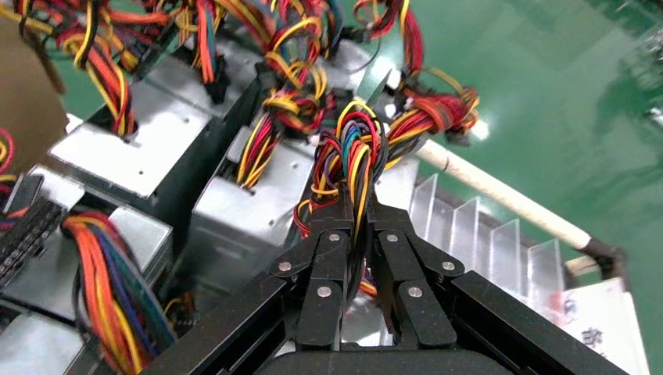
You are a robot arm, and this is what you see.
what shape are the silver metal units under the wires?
boxy and rectangular
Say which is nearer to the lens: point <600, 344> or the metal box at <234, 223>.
metal box at <234, 223>
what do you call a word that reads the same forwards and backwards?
it's called a palindrome.
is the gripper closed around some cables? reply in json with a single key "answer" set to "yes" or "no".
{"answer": "yes"}
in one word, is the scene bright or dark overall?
bright
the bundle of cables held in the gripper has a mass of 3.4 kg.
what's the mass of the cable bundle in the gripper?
3.4 kg
